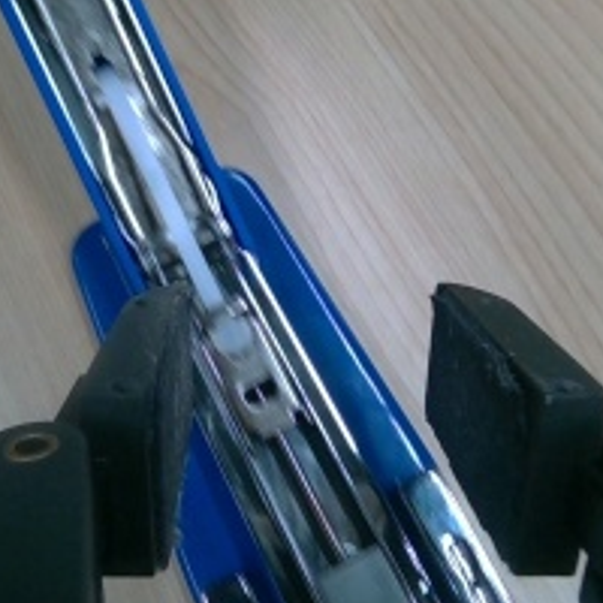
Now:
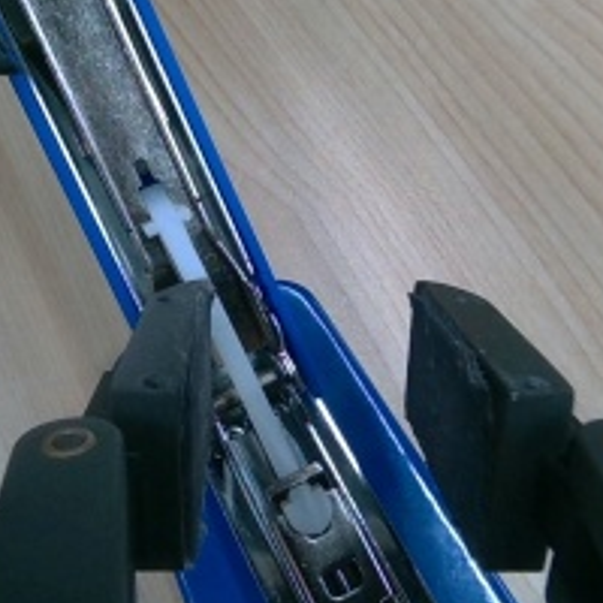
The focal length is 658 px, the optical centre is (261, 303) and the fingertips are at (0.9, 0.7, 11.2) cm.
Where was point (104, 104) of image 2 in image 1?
out of view
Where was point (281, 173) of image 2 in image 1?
[235, 79]
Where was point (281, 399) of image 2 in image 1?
[217, 259]
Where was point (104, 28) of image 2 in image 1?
out of view
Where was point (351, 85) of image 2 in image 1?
[301, 1]
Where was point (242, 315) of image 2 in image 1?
[184, 184]
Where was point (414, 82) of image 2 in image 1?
[359, 0]
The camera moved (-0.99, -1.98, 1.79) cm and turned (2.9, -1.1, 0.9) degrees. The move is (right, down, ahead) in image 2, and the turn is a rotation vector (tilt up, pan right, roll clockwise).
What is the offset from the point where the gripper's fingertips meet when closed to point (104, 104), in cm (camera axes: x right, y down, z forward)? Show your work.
Match in image 1: out of view, so can't triangulate
Estimated depth ≈ 10.8 cm
Right of the camera = (x - centre x) * depth / focal length = (104 - 261) * 10.8 / 658 = -2.6 cm
Down from the camera = (y - centre y) * depth / focal length = (104 - 303) * 10.8 / 658 = -3.3 cm
From the fingertips = (right, down, depth) - fingertips = (-2.6, -3.3, 10.8) - (0.9, 0.7, 11.2) = (-3.5, -4.0, -0.4) cm
Would closing now pinch that exact spot? no
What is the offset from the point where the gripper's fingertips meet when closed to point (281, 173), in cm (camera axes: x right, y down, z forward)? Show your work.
Match in image 1: (235, 79)
Lens distortion: small
Corrected for the turn = (235, 79) rotated by (-2.9, 1.1, -0.9) degrees = (245, 116)
Shift in y = 116 - 173 = -57 px
Pixels from centre = 116 - 303 = -187 px
Depth = (focal length * move down - pixels from centre * move ahead) / shift = (658 * (-1.98) - (-187) * 1.79) / (-57) = (-1302.84 - (-334.73)) / (-57) = -968.11 / (-57) = 17.0 cm
Right of the camera = (x - centre x) * depth / focal length = (281 - 261) * 17.0 / 658 = 0.5 cm
Down from the camera = (y - centre y) * depth / focal length = (173 - 303) * 17.0 / 658 = -3.4 cm
From the fingertips = (right, down, depth) - fingertips = (0.5, -3.4, 17.0) - (0.9, 0.7, 11.2) = (-0.4, -4.1, 5.8) cm
Would closing now pinch that exact spot? no
